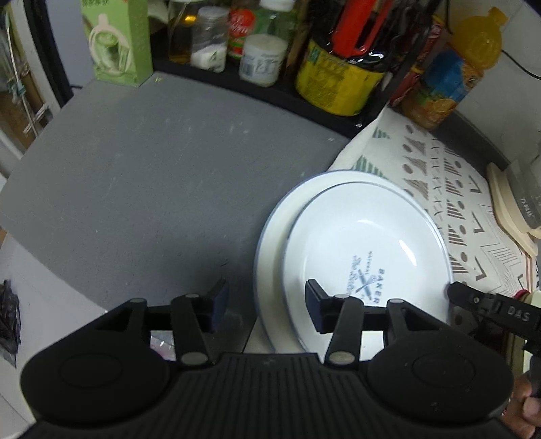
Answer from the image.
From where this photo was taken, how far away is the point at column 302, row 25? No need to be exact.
Maybe 23 centimetres.
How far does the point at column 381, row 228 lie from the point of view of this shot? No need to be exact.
22 centimetres or so.
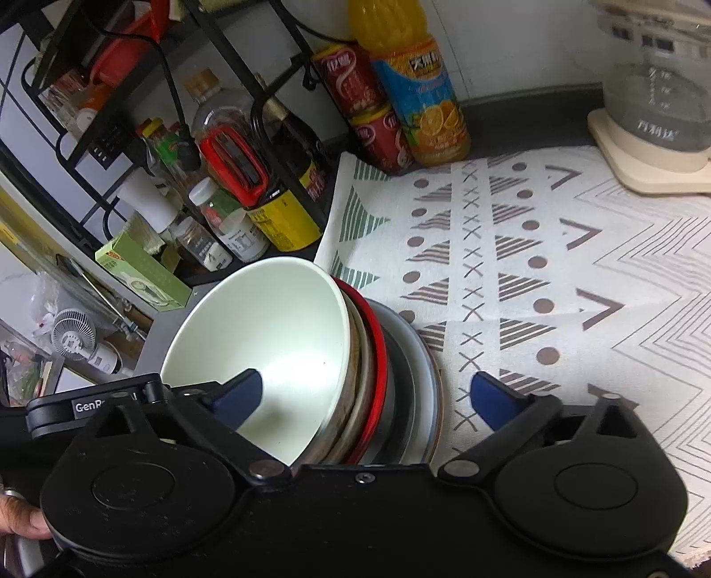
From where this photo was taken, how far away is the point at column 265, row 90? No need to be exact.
Maybe 26 centimetres.
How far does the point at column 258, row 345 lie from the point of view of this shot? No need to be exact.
21 centimetres or so.
